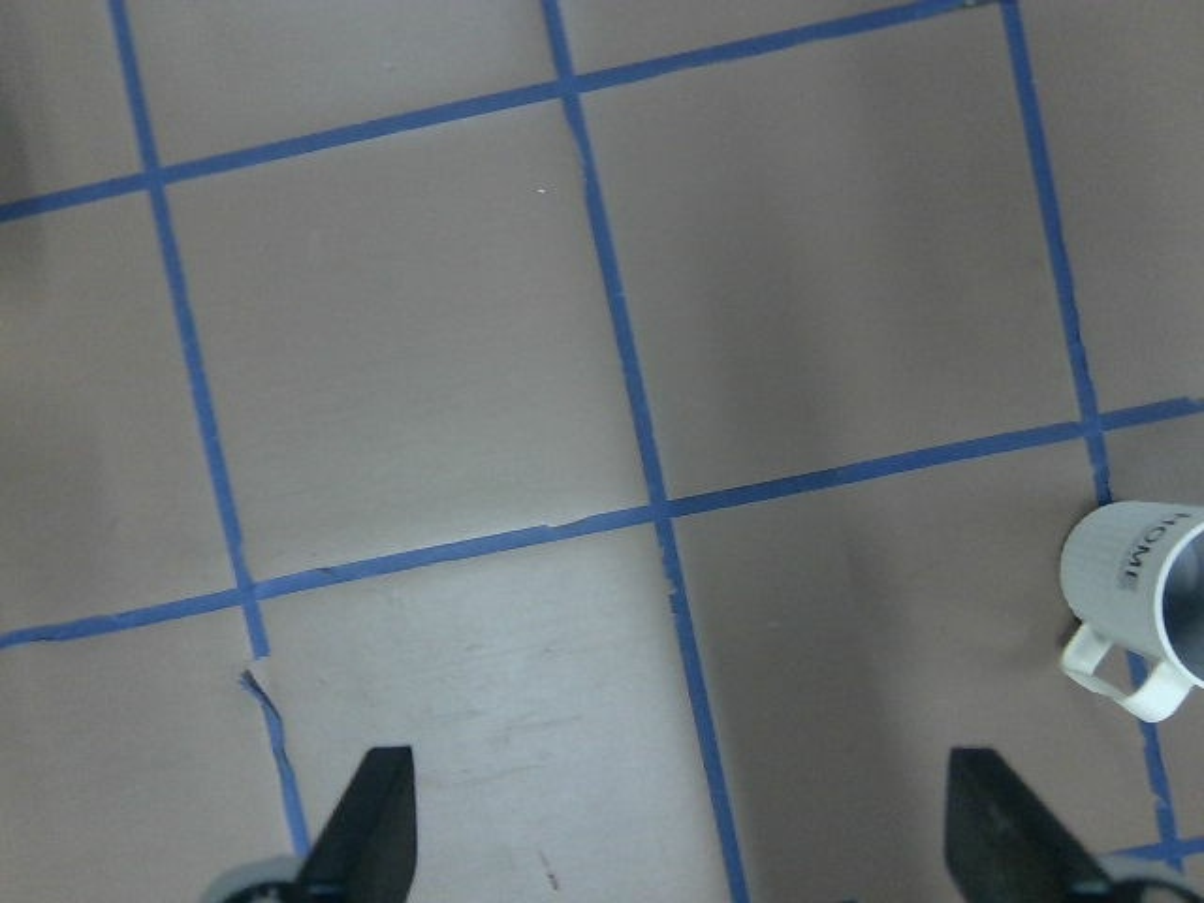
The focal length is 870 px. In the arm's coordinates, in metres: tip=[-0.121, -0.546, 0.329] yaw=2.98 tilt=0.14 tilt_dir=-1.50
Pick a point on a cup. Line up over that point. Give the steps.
Cup: at (1131, 555)
Going straight down, the gripper lands at: (654, 572)
Offset right in the image ≈ 0.224 m
Offset up in the image ≈ 0.011 m
Image right, in the arm's axes = (cos(yaw), sin(yaw)) = (cos(2.98), sin(2.98)) = (-0.987, 0.161)
Image up, in the arm's axes = (-sin(yaw), cos(yaw)) = (-0.161, -0.987)
Move = offset right * image right + offset up * image up = 0.224 * (-0.987, 0.161) + 0.011 * (-0.161, -0.987) = (-0.223, 0.025) m
Target = tip + move = (-0.121, -0.546) + (-0.223, 0.025) = (-0.344, -0.521) m
Distance to move = sqrt((-0.223)^2 + 0.025^2) = 0.224 m
Lined up already (within 0.02 m)? 0.224 >= 0.02, so no
